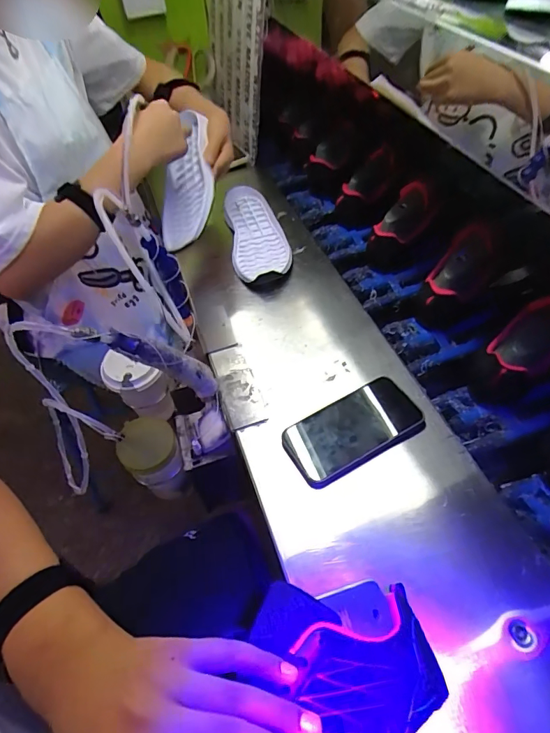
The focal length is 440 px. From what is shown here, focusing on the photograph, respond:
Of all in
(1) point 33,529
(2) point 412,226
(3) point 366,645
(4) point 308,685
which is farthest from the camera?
(2) point 412,226

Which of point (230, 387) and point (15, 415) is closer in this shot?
point (230, 387)

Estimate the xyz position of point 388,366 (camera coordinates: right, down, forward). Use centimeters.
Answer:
(15.5, 0.0, 59.5)

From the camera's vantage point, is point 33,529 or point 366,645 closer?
point 366,645

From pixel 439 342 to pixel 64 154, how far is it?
632 mm

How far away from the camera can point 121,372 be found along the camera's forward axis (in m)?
0.63

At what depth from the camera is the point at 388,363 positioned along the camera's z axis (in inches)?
23.50

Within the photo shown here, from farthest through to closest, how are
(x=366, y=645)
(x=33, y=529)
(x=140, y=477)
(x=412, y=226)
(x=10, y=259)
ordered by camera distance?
(x=412, y=226) > (x=140, y=477) > (x=10, y=259) > (x=33, y=529) > (x=366, y=645)

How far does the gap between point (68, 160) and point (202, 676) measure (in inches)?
26.88

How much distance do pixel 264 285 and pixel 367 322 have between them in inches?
7.04

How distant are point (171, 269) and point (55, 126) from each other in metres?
0.28

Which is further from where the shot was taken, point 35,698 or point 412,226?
point 412,226

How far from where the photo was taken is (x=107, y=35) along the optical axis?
2.545 ft

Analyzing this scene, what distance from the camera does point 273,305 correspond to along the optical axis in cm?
69.7

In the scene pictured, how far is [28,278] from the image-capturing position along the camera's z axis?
0.55 m

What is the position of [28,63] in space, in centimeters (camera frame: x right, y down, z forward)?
(-35.3, -43.5, 62.6)

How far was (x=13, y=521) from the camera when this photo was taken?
1.205 feet

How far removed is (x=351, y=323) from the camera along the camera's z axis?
65.8 centimetres

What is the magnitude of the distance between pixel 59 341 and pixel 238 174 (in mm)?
588

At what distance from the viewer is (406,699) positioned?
0.954ft

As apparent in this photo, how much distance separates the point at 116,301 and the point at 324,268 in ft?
1.20

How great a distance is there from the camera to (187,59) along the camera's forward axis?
1.22 meters

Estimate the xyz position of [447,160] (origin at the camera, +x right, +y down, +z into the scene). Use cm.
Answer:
(29.3, -34.9, 74.0)
